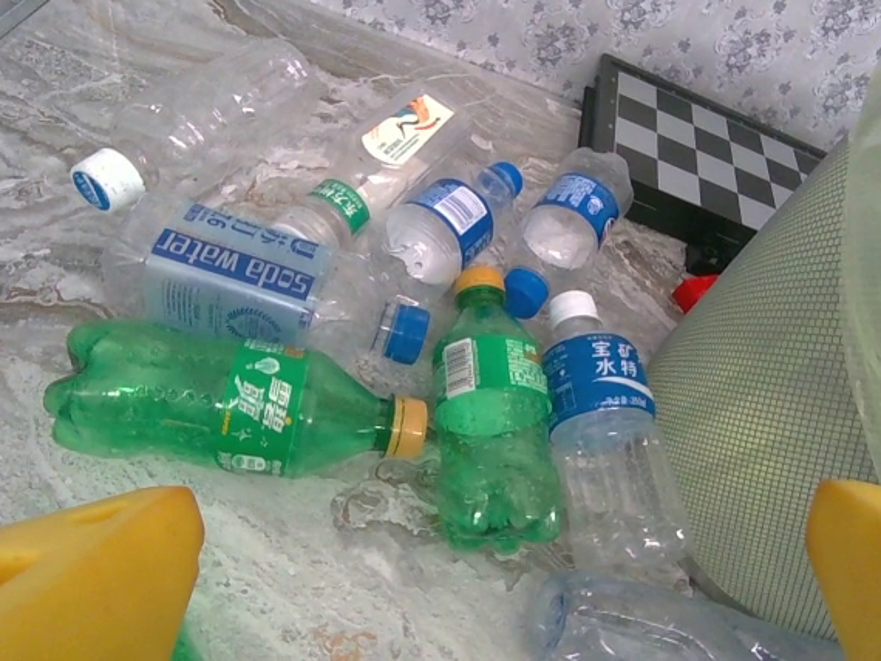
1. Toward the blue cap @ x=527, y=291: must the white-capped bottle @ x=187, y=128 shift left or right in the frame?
right
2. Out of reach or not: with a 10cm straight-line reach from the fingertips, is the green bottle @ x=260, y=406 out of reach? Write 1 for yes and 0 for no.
1
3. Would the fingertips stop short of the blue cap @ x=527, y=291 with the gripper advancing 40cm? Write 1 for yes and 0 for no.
0
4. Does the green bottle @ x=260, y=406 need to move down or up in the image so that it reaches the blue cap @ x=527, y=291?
up
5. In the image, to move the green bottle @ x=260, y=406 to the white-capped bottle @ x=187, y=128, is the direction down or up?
up
